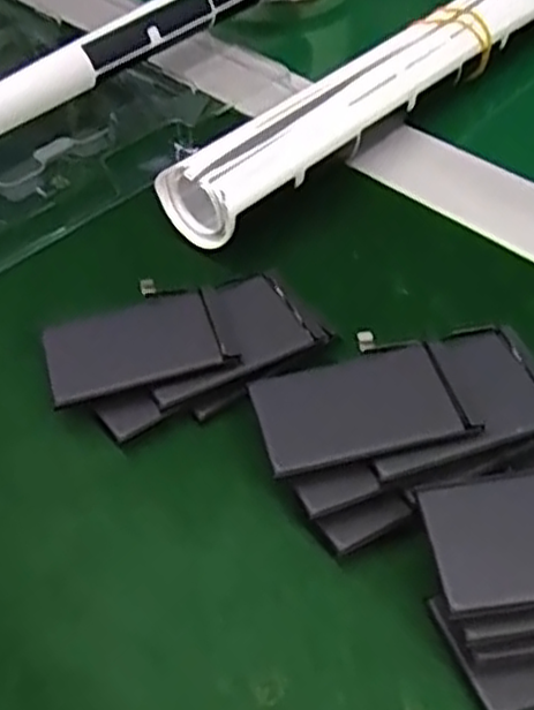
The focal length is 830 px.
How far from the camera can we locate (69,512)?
0.24 m

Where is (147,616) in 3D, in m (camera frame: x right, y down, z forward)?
(-0.032, 0.069, 0.217)

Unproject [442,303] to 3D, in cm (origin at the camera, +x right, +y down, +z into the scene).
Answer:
(6.2, -1.8, 30.1)

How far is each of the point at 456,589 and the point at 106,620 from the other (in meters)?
0.09

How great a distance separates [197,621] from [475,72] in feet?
0.93

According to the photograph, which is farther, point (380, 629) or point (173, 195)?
point (173, 195)

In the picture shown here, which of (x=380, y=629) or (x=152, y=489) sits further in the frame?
(x=152, y=489)

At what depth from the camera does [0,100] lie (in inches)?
13.78

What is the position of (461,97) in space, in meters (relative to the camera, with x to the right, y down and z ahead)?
(0.089, -0.119, 0.391)

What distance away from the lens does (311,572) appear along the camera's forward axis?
22.5cm

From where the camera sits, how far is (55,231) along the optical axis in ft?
1.06

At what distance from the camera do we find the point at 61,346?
0.26m

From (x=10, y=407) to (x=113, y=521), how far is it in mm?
50

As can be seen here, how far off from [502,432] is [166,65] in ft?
0.85

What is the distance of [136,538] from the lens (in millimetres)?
233

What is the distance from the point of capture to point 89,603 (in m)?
0.22

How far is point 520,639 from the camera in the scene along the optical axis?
0.626 ft

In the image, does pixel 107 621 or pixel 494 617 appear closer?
pixel 494 617

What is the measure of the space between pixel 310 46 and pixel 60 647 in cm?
37.6

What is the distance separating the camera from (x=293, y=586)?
0.729ft

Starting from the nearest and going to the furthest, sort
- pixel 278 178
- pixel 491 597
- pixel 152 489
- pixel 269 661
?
pixel 491 597, pixel 269 661, pixel 152 489, pixel 278 178

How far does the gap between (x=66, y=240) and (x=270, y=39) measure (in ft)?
0.69

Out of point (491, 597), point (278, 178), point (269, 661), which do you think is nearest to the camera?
point (491, 597)
